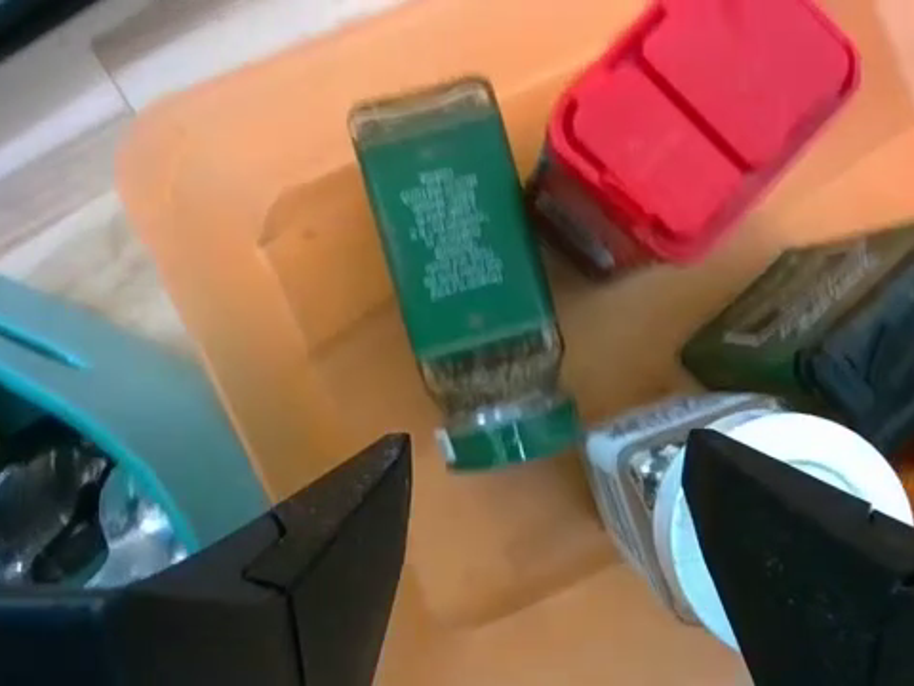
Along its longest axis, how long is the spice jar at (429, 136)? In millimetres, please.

around 100 mm

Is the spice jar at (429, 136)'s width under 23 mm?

no

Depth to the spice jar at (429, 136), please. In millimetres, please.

around 158 mm

